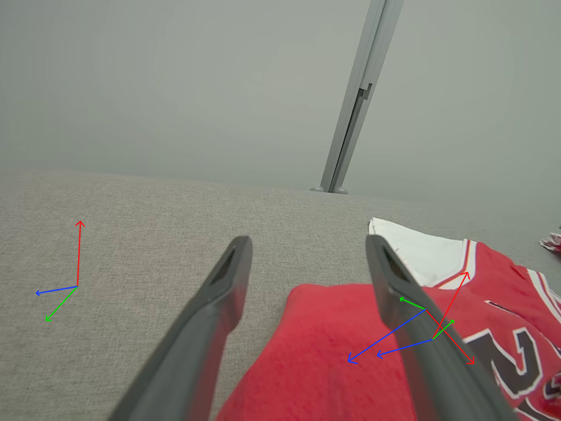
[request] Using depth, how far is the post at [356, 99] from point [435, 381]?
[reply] 652 mm.
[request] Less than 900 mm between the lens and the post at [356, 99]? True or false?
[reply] True.
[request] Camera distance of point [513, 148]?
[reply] 737 mm.
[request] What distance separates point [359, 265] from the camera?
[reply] 271 mm.
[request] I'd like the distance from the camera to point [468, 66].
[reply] 605 mm.
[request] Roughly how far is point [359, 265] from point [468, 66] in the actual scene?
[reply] 623 mm.
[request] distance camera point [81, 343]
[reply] 178 mm.
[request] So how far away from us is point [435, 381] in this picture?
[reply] 53 mm.
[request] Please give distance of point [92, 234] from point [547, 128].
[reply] 1047 mm.
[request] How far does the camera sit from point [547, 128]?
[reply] 709 mm.
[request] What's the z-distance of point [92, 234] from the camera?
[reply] 259 mm.
